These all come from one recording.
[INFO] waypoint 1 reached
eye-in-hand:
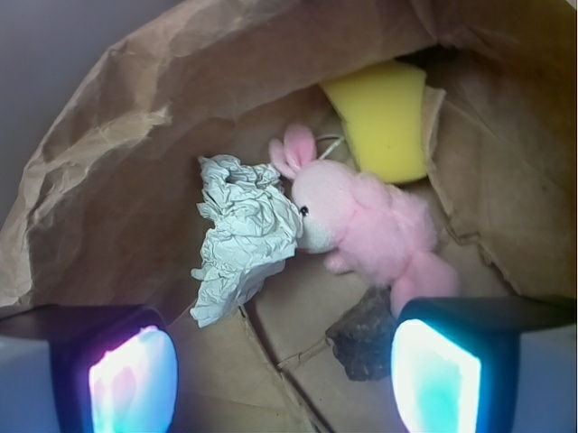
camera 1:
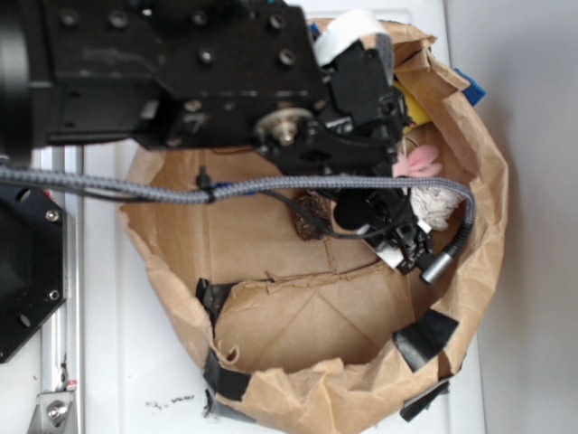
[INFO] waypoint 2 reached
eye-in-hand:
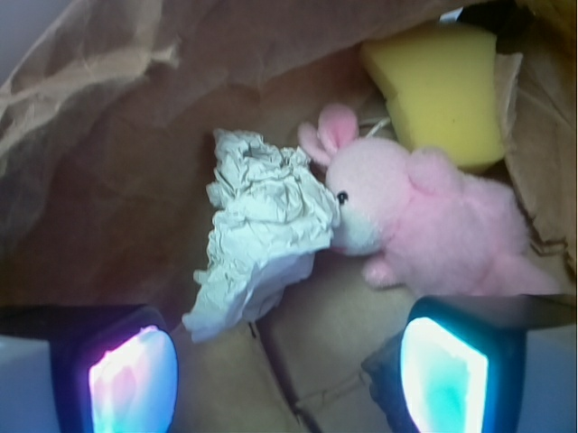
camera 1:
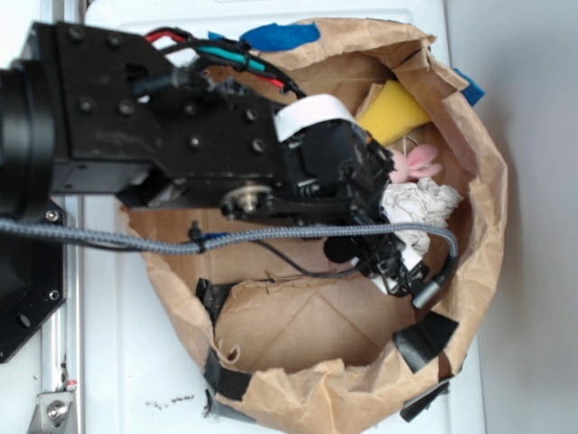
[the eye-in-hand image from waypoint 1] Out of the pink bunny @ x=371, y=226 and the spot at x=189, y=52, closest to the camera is the spot at x=189, y=52.
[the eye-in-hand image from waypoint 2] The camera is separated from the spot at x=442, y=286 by 8.5cm.
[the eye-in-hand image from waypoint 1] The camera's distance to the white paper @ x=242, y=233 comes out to 11.6cm.
